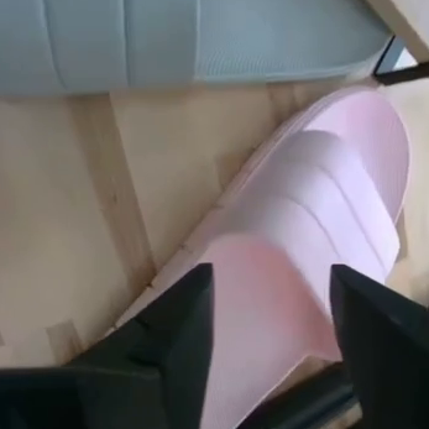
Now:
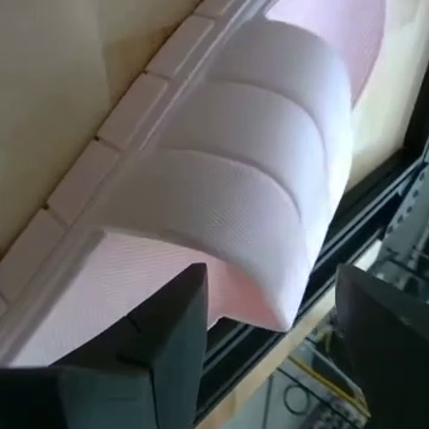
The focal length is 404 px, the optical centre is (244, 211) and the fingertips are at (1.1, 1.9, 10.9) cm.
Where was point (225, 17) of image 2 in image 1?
[280, 135]
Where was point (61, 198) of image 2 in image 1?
[191, 240]
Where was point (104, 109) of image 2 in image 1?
[218, 192]
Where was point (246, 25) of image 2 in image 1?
[292, 136]
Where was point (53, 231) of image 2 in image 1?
[185, 257]
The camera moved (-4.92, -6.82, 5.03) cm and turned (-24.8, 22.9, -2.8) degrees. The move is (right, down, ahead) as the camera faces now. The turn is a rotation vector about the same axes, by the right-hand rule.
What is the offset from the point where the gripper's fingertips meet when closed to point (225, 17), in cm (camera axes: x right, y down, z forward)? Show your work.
Same point in image 1: (280, 135)
Lens distortion: small
Without the rotation = (280, 135) rotated by (24.8, -22.9, 2.8) degrees = (111, -91)
Disparity in x = 111 - 225 = -114 px
Pixels from centre = 111 - 244 = -133 px
Depth = (focal length · move right - pixels from centre · move ahead) / disparity = (404 · (-4.92) - (-133) · 5.03) / (-114) = (-1987.68 - (-668.99)) / (-114) = -1318.69 / (-114) = 11.6 cm
Right of the camera = (x - centre x) · depth / focal length = (225 - 244) · 11.6 / 404 = -0.5 cm
Down from the camera = (y - centre y) · depth / focal length = (17 - 211) · 11.6 / 404 = -5.6 cm
From the fingertips = (right, down, depth) - fingertips = (-0.5, -5.6, 11.6) - (1.1, 1.9, 10.9) = (-1.6, -7.5, 0.7) cm
Would closing now pinch that exact spot? no
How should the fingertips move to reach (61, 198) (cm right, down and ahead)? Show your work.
Same point in image 1: (191, 240)
Lens distortion: small
Without the rotation = (191, 240) rotated by (24.8, -22.9, 2.8) degrees = (-4, 38)
Disparity in y = 38 - 198 = -160 px
Pixels from centre = 38 - 211 = -173 px
Depth = (focal length · move down - pixels from centre · move ahead) / disparity = (404 · (-6.82) - (-173) · 5.03) / (-160) = (-2755.28 - (-870.19)) / (-160) = -1885.09 / (-160) = 11.8 cm
Right of the camera = (x - centre x) · depth / focal length = (61 - 244) · 11.8 / 404 = -5.3 cm
Down from the camera = (y - centre y) · depth / focal length = (198 - 211) · 11.8 / 404 = -0.4 cm
From the fingertips = (right, down, depth) - fingertips = (-5.3, -0.4, 11.8) - (1.1, 1.9, 10.9) = (-6.4, -2.3, 0.9) cm
Would closing now pinch that exact spot? no
